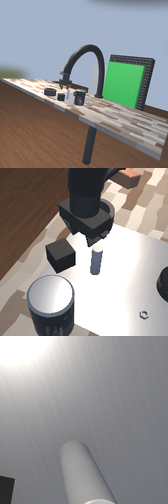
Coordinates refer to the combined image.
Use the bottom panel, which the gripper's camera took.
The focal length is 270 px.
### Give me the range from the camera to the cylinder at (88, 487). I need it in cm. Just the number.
12.9

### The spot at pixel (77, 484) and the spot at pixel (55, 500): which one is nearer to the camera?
spot at pixel (77, 484)

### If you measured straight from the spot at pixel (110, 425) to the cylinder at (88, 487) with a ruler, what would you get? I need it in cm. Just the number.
7.5

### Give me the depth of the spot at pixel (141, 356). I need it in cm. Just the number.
18.8

